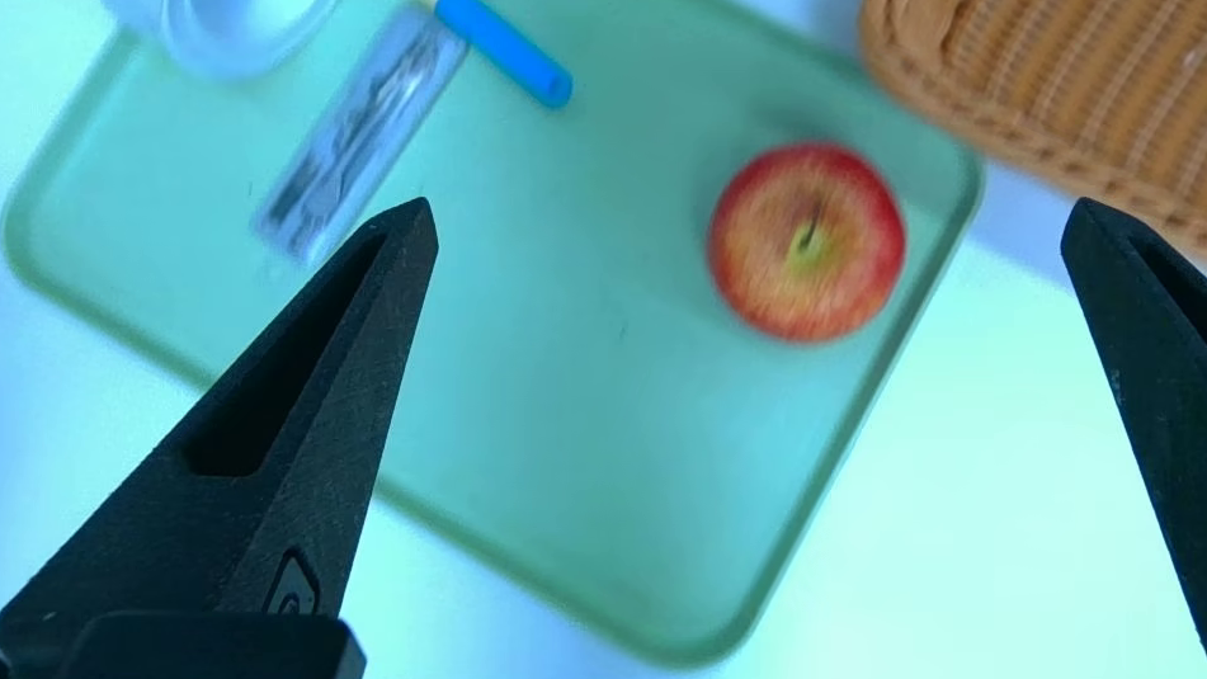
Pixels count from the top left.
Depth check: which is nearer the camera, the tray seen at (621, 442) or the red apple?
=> the red apple
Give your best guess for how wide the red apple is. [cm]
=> 7.1 centimetres
